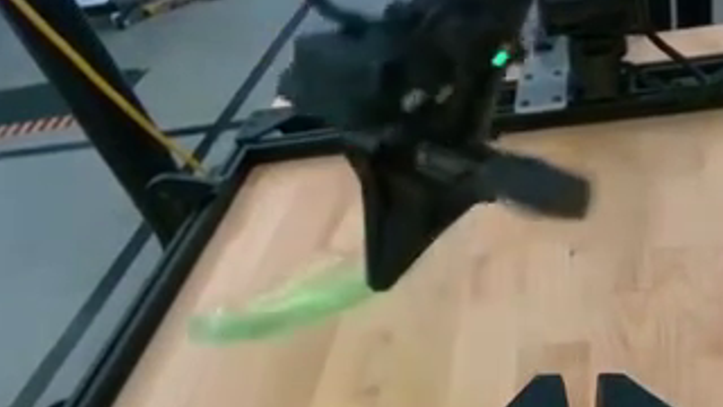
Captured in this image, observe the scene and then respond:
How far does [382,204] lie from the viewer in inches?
15.55

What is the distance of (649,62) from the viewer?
27.72 inches

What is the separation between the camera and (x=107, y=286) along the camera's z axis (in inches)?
91.13

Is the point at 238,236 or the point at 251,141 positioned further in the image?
the point at 251,141

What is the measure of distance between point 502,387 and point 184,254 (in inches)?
13.11

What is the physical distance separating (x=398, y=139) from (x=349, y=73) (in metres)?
0.046

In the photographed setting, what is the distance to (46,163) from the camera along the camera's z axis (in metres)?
3.135

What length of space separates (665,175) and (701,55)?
0.181 metres

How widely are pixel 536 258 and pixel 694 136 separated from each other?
0.201 m

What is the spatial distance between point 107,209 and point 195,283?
2.173 metres

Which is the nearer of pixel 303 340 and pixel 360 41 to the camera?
pixel 360 41

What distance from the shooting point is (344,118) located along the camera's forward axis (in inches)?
13.51

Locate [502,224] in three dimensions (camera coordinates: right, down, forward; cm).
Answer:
(11.5, 1.7, 59.1)

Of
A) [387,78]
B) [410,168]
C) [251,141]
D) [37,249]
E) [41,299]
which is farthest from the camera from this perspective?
[37,249]

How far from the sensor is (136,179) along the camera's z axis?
5.818 feet

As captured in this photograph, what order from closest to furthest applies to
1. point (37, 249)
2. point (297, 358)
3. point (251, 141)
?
point (297, 358) → point (251, 141) → point (37, 249)

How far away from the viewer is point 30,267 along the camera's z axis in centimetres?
252.7

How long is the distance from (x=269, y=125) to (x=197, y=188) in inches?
4.79

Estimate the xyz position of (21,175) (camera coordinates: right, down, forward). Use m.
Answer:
(-1.263, -0.091, 3.120)

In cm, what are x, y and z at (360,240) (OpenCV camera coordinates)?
(0.1, 3.2, 63.3)

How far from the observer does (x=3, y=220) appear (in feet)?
9.330

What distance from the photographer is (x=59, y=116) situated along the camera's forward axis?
11.455 feet

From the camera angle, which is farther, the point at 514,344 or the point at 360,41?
the point at 514,344
